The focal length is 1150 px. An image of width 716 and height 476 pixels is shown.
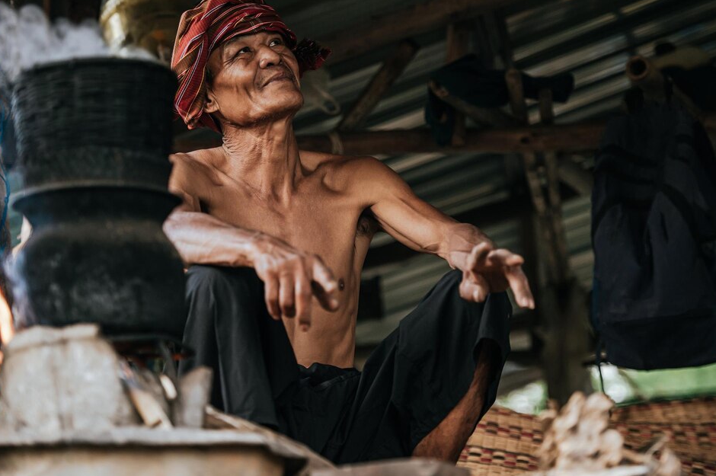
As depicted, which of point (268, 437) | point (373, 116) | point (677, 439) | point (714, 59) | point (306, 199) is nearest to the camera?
point (268, 437)

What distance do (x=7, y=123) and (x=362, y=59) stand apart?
321 cm

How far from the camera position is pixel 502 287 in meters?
2.90

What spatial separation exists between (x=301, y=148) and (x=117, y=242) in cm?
444

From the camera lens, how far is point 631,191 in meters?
5.60

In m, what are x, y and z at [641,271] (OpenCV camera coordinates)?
(1.33, 0.16, 5.39)

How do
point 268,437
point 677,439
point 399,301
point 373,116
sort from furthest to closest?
point 399,301 > point 373,116 > point 677,439 > point 268,437

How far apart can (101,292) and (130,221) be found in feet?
0.54

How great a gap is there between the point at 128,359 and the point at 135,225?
0.92ft

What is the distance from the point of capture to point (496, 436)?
4.69m

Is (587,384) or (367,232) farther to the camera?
(587,384)

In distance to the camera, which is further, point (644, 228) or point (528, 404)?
point (528, 404)

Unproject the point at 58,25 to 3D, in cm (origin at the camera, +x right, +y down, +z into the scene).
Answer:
(-124, -88, 474)

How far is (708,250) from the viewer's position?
5.39 meters

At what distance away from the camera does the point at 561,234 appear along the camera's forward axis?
8.74 metres

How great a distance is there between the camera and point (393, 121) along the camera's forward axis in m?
7.98

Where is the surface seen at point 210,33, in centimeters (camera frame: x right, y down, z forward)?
(-46, -64, 361)

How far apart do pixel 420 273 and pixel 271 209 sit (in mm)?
6868

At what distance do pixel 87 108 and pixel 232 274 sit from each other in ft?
2.07

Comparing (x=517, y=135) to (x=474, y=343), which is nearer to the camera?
(x=474, y=343)

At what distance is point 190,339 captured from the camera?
2.74 metres

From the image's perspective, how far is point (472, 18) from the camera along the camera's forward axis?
22.1ft

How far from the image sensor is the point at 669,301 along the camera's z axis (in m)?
5.24
